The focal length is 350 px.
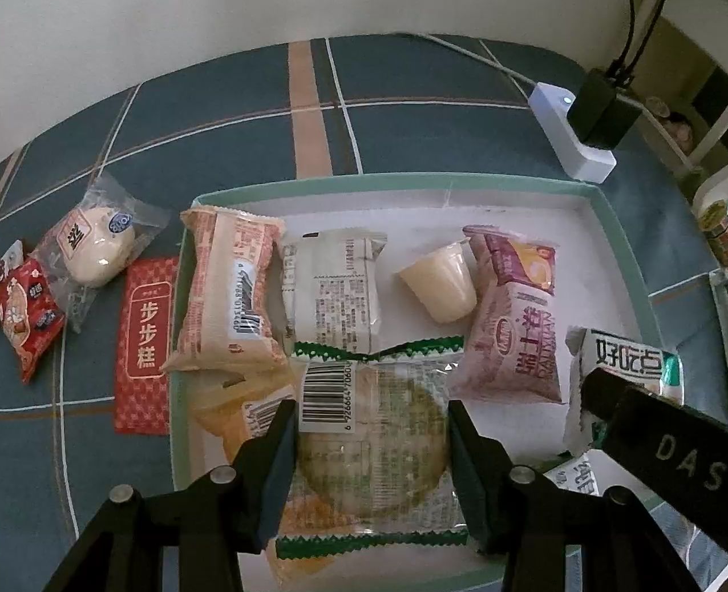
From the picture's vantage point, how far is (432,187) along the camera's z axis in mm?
221

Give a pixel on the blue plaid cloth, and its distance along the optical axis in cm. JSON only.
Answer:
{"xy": [233, 116], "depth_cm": 27.6}

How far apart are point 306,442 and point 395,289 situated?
0.390ft

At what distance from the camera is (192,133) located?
26.8 cm

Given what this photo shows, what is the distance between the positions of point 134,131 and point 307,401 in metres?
0.343

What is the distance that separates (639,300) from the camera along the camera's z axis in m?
0.194

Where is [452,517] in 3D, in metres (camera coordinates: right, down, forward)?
(0.027, 0.068, 0.090)

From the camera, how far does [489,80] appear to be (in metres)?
0.320

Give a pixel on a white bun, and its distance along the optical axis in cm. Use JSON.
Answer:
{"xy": [96, 247], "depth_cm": 17.6}

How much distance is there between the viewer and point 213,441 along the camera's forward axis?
16.0cm

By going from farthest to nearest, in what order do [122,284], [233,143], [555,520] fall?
[233,143] → [122,284] → [555,520]

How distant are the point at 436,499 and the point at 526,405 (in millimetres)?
117

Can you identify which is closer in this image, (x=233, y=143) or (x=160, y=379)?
(x=160, y=379)

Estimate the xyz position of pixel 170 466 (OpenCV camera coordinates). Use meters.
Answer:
(-0.113, 0.096, 0.162)

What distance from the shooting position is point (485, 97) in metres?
0.304

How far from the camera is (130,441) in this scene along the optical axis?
16.5 cm

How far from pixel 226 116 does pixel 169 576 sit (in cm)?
36.1

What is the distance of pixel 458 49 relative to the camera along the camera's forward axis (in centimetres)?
34.2

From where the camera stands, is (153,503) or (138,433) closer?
(153,503)
